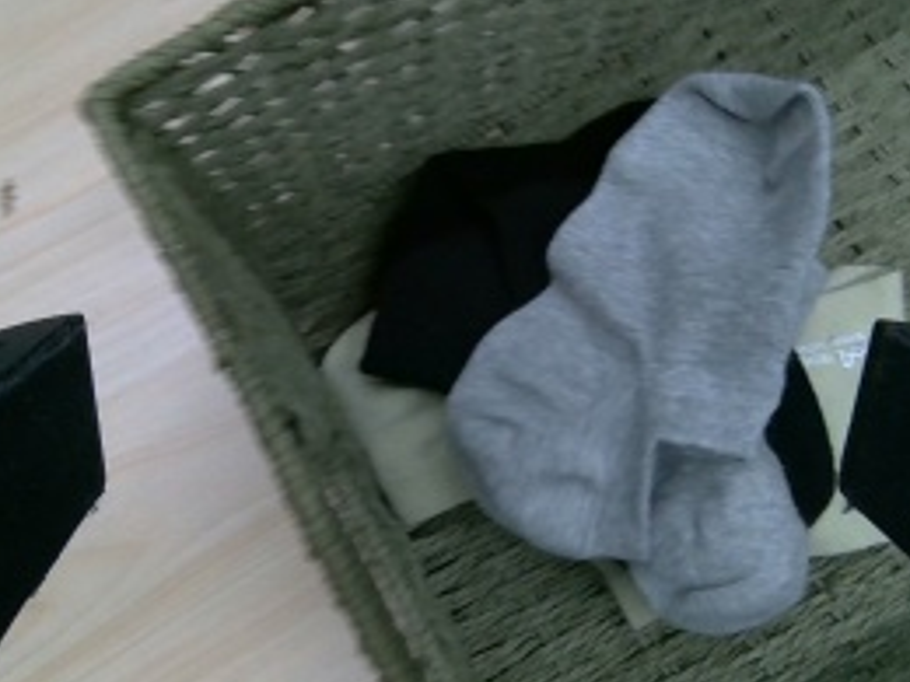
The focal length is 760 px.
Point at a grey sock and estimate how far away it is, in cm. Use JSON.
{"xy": [617, 386], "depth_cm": 21.0}
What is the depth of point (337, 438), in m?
0.211
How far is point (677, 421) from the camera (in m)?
0.203
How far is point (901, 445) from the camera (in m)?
0.087
